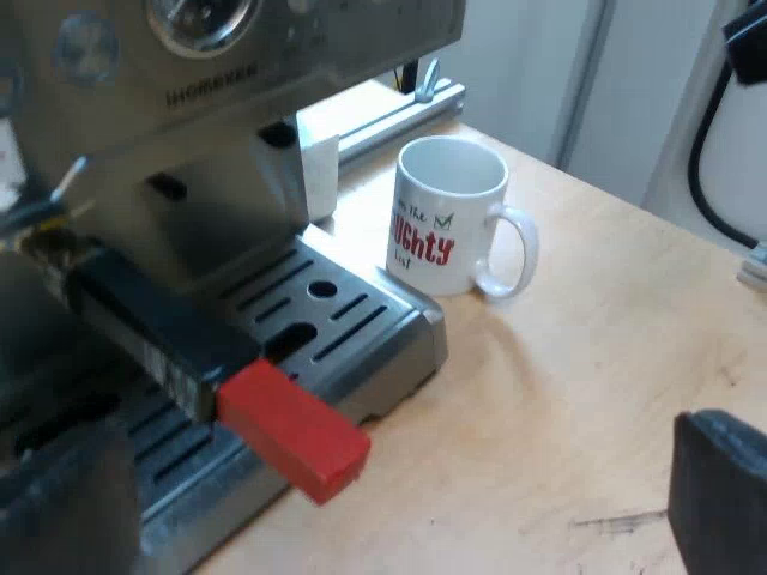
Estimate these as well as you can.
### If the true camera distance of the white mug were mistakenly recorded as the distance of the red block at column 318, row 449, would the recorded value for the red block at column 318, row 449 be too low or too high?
too high

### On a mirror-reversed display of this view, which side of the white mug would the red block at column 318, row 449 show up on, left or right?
right

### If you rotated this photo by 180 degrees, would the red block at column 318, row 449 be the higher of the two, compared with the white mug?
yes

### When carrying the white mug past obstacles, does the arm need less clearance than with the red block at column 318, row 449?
no

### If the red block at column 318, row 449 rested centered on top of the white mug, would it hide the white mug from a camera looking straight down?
no

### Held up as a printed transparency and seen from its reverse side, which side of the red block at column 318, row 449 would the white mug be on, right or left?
left

